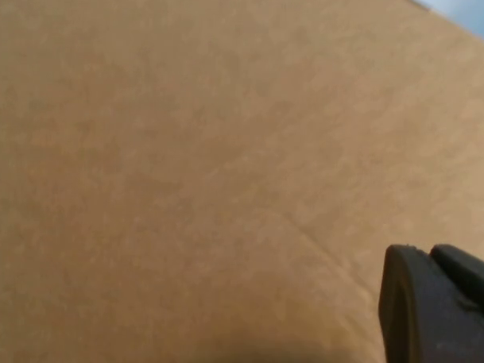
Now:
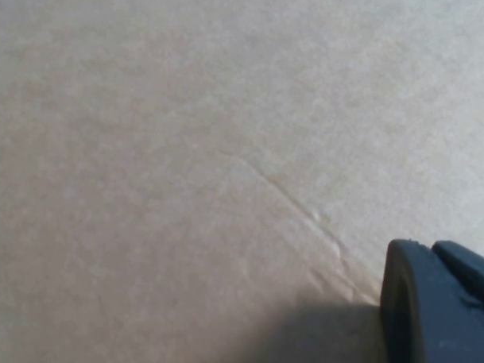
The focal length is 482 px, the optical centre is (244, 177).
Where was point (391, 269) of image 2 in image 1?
on the gripper
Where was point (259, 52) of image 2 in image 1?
[290, 117]
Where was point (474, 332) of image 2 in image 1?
on the gripper
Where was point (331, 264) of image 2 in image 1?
[359, 309]
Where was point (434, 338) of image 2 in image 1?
on the gripper
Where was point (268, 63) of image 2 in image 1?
[298, 126]
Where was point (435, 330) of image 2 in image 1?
on the gripper
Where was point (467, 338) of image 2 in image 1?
on the gripper
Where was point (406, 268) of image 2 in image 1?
on the gripper
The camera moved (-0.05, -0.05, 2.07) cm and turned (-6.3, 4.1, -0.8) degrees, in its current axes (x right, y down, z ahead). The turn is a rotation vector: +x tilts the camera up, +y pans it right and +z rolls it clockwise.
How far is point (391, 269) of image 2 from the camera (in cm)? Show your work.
Match in image 1: it moves with the camera, so can't triangulate
Depth by eye ≈ 11.5 cm
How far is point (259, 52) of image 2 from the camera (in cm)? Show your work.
Match in image 1: (290, 117)
Lens distortion: small
Corrected for the turn = (290, 117) rotated by (6.3, -4.1, 0.8) degrees = (257, 63)
Parallax in y = 63 - 52 = 11 px
Pixels from centre = 63 - 177 = -114 px
Depth = (focal length · move down - pixels from centre · move ahead) / parallax = (482 · (-0.05) - (-114) · 2.07) / 11 = (-24.1 - (-235.98)) / 11 = 211.88 / 11 = 19.3 cm
